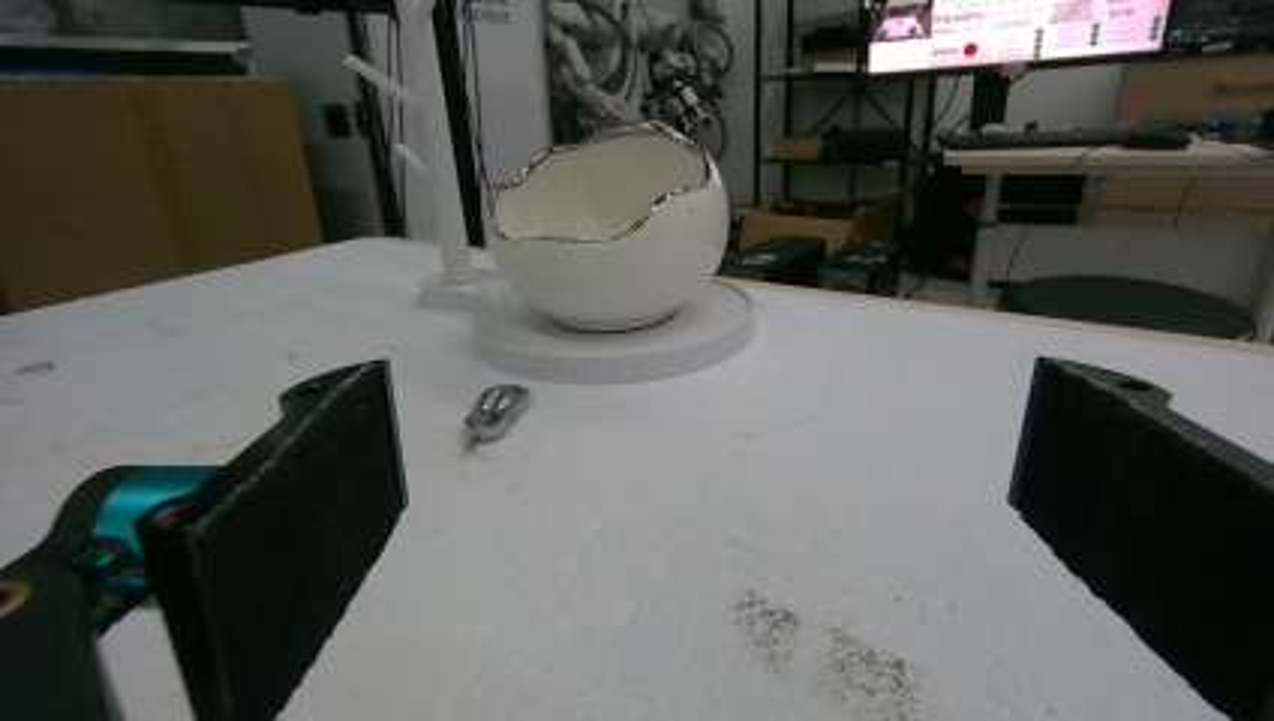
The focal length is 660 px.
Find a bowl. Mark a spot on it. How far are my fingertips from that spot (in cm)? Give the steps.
Where the fingertips would meet: at (687, 397), depth: about 11.2 cm
Bowl: at (611, 211), depth: about 41.1 cm
Forward = object depth - fingertip depth = 41.1 - 11.2 = 29.9 cm
Right of the fingertips: about -2.4 cm
Down from the fingertips: about -9.9 cm
Distance = sqrt(forward^2 + right^2 + down^2) = sqrt(29.9^2 + (-2.4)^2 + (-9.9)^2) = 31.6 cm
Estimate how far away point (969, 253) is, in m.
2.577
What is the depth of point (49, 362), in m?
0.405
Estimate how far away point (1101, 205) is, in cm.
182.5
